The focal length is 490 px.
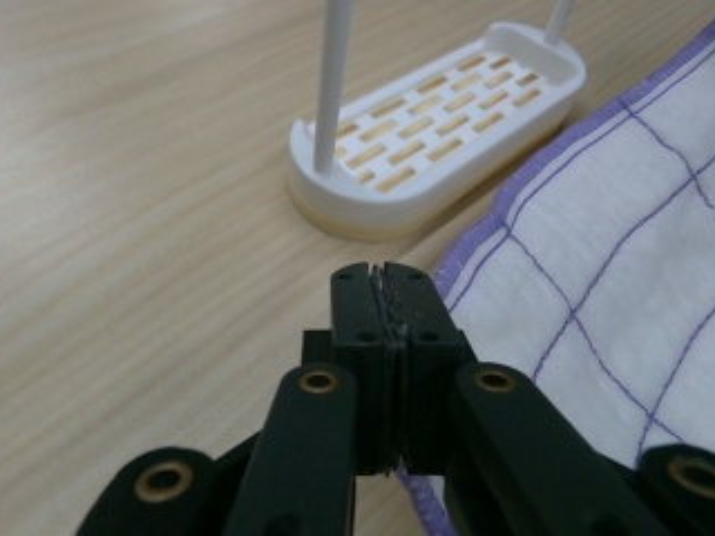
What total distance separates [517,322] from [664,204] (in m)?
0.09

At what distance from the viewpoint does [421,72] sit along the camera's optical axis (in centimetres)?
24.7

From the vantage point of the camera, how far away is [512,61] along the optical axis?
26.4 centimetres

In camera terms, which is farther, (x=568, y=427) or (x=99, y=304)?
(x=99, y=304)

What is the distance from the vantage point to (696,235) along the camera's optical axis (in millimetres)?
202

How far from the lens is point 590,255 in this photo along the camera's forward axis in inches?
7.39

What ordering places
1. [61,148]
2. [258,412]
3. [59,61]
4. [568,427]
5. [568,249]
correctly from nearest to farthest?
[568,427], [258,412], [568,249], [61,148], [59,61]

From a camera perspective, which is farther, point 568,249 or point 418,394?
point 568,249

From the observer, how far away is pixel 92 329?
0.542ft

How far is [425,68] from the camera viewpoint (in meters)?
0.25

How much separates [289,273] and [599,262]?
11.9 centimetres

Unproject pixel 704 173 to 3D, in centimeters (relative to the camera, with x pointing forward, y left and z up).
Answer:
(20.5, -14.4, 3.9)

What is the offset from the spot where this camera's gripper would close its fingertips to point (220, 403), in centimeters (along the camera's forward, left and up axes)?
(4.2, 5.0, -3.6)

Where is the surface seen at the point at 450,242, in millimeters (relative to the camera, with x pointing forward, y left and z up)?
(204, -38, 11)

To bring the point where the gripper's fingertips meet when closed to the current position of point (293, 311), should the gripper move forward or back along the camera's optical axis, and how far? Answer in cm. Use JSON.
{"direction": "forward", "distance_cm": 6.4}

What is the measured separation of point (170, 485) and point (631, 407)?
0.16 m

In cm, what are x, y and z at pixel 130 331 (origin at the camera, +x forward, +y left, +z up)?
(16.6, 8.0, -2.2)

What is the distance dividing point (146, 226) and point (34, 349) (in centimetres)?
6.1

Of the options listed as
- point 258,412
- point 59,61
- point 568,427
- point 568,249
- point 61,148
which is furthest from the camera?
point 59,61

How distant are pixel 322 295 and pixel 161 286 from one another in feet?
0.20

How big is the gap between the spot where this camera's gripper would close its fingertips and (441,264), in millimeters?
86

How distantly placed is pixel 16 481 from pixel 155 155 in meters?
0.14

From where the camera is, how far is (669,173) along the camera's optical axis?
0.20 metres

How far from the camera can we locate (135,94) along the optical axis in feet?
0.78

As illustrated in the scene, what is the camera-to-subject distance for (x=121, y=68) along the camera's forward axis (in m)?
0.25

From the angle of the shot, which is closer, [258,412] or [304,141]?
[258,412]

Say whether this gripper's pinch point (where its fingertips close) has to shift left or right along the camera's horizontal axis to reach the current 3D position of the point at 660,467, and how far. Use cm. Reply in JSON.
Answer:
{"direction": "right", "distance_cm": 3.1}
